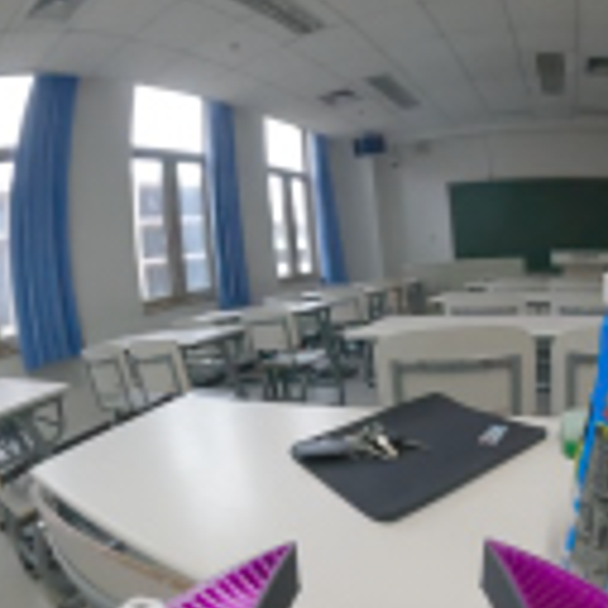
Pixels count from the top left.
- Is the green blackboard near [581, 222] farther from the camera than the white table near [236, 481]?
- Yes.
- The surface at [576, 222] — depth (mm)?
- 4850 millimeters or so.
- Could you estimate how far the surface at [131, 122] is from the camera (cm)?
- Maybe 311.2 centimeters.
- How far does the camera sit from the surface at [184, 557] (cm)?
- Looks like 32.0 centimeters.
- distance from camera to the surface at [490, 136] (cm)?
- Around 545.9 centimeters.
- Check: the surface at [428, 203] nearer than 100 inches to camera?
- No.
